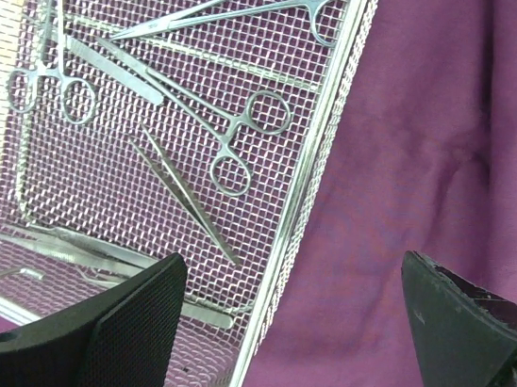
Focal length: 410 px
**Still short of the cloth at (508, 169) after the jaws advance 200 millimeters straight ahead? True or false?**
false

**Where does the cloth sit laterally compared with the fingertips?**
Best guess: 112 millimeters right.

